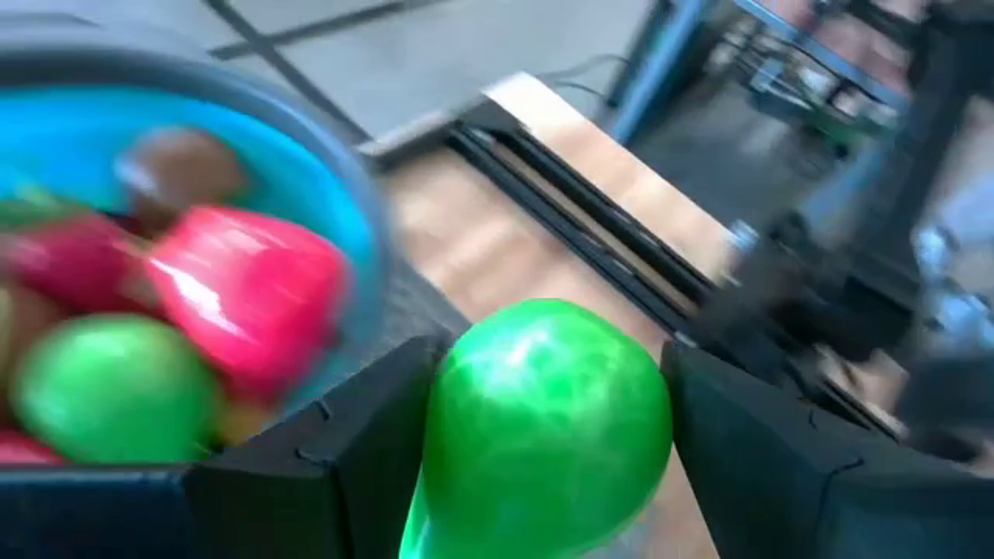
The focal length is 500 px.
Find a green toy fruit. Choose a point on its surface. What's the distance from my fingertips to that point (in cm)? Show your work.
Where the fingertips would meet: pixel (546, 371), depth ≈ 11.0 cm
Green toy fruit: pixel (550, 434), depth ≈ 8.5 cm
Forward = object depth − fingertip depth = 8.5 − 11.0 = -2.5 cm
Right of the fingertips ≈ -0.2 cm
Down from the fingertips ≈ 0.6 cm
Straight-line distance = √(forward² + right² + down²) = √((-2.5)² + (-0.2)² + 0.6²) = 2.6 cm
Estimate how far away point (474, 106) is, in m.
0.54
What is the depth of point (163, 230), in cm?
18.7
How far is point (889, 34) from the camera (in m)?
1.05
